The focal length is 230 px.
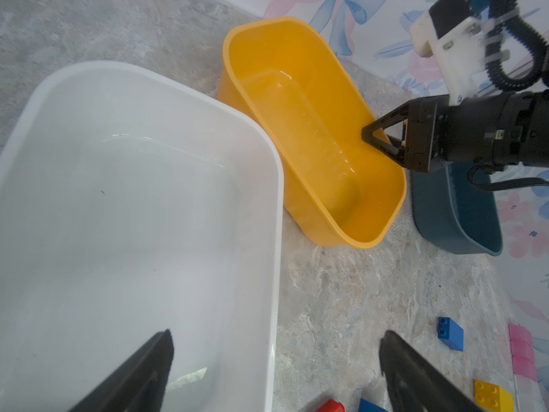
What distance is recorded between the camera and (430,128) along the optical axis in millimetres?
222

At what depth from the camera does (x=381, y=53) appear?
0.463 m

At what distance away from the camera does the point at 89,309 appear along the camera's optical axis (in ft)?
0.537

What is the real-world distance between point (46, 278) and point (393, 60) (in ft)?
2.011

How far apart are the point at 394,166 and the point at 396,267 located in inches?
5.61

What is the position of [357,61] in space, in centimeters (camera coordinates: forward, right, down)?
(47.3, 17.0, -27.4)

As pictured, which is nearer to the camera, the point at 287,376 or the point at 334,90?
the point at 287,376

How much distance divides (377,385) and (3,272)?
358 millimetres

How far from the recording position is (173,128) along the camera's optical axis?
0.210m

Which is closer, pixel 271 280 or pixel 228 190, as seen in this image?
pixel 271 280

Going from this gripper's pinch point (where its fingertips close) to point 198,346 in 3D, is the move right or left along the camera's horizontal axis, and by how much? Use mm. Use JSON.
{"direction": "left", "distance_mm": 61}

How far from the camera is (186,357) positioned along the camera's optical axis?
0.594 ft

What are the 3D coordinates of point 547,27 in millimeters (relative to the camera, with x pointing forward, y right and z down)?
(452, 533, -323)

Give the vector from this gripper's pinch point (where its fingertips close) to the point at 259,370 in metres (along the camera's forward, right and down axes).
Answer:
(0.060, -0.010, 0.051)

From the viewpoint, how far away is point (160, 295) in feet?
0.609

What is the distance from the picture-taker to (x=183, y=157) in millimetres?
223

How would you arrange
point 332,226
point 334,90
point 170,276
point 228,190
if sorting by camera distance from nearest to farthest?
point 170,276 < point 332,226 < point 228,190 < point 334,90

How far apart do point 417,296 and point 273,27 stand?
39.1cm

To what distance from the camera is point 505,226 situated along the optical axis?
569 mm

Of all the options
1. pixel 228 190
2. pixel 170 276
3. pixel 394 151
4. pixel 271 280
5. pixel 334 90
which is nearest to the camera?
pixel 271 280

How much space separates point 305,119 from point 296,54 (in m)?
0.077

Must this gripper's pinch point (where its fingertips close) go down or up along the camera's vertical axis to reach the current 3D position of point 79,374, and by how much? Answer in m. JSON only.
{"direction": "down", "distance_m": 0.052}

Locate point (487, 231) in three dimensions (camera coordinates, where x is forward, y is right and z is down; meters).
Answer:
(0.414, 0.387, 0.044)

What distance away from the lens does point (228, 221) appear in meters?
0.229

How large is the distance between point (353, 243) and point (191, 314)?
15.6 cm

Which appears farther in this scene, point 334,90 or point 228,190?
point 334,90

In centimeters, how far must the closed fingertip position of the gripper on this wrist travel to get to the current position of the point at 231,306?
12.4
